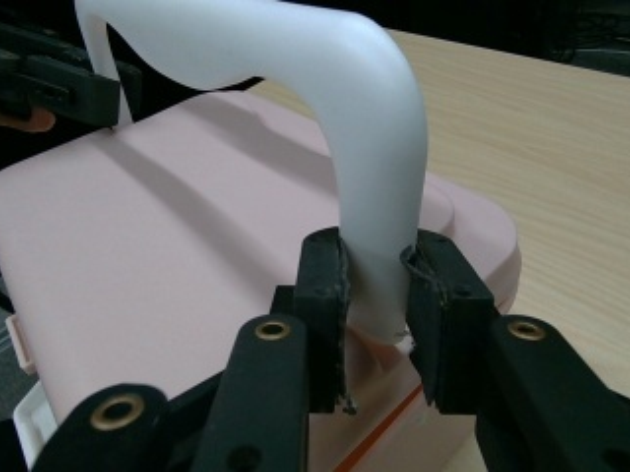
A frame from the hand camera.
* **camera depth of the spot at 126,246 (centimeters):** 16.6
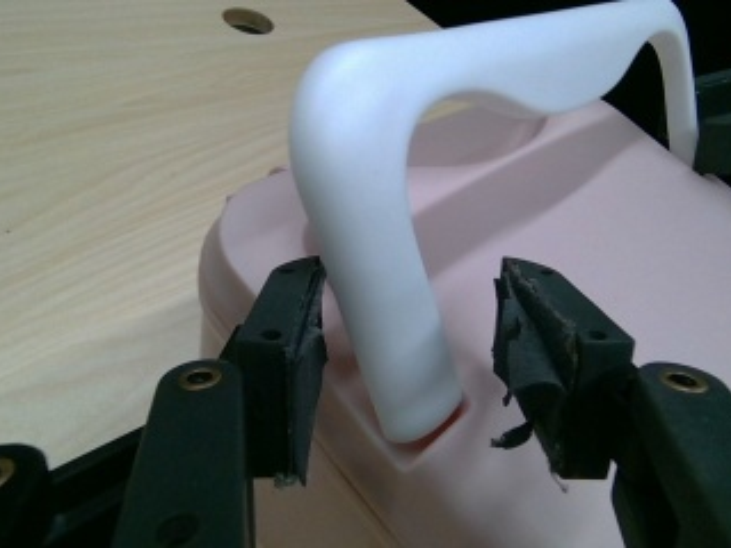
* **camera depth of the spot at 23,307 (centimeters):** 24.6
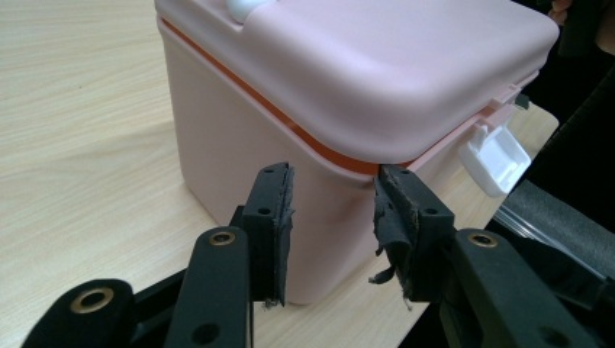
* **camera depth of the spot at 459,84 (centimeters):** 10.0
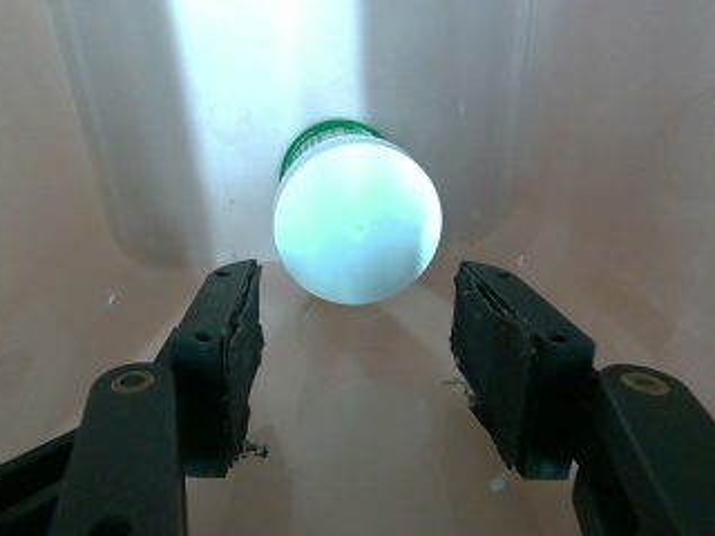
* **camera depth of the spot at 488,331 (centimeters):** 8.6
